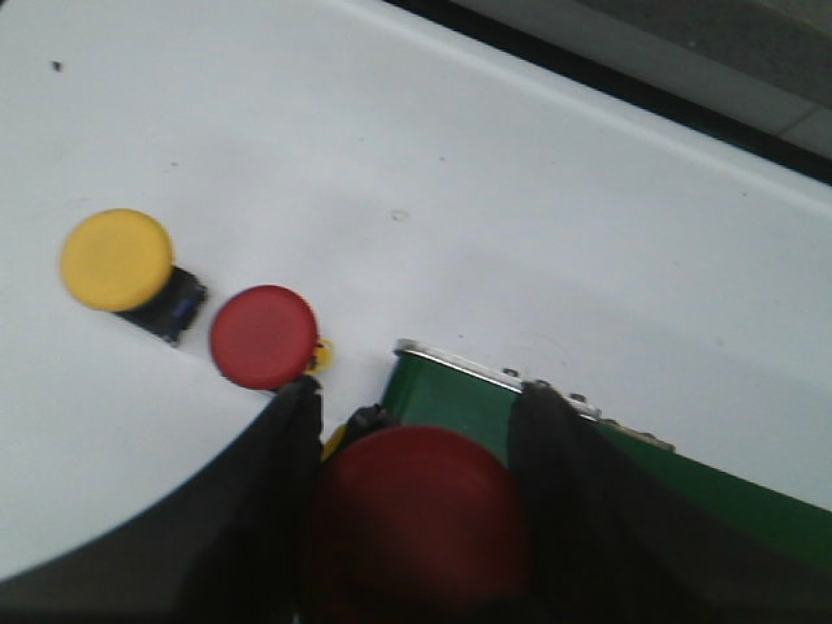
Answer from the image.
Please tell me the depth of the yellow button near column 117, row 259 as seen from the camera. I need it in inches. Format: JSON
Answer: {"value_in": 9.1}
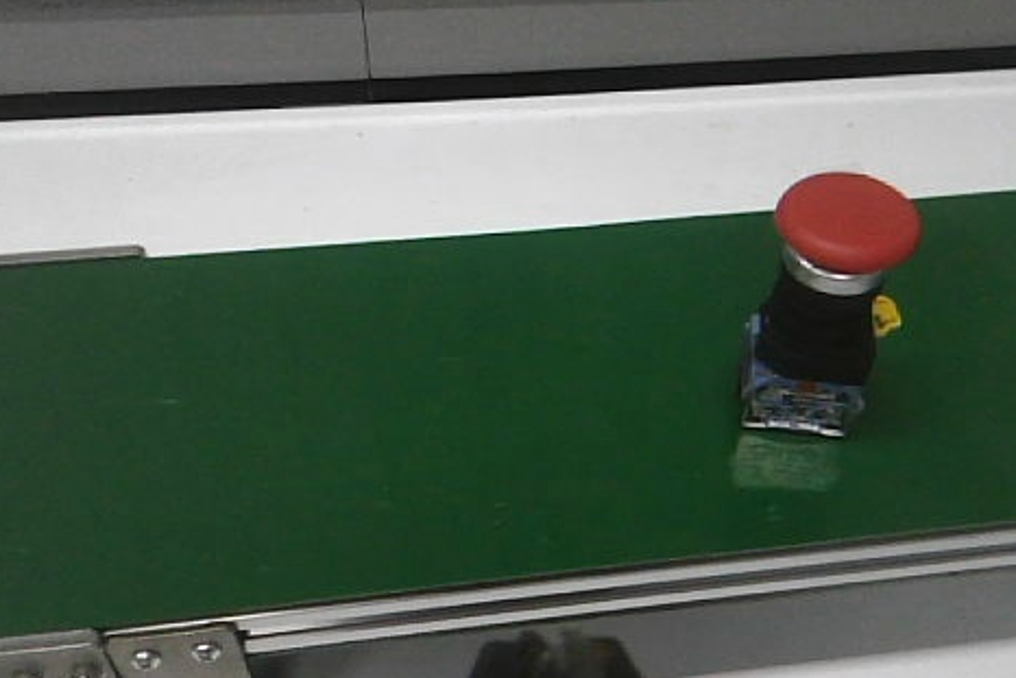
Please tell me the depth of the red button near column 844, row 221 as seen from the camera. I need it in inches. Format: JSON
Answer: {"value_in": 11.6}
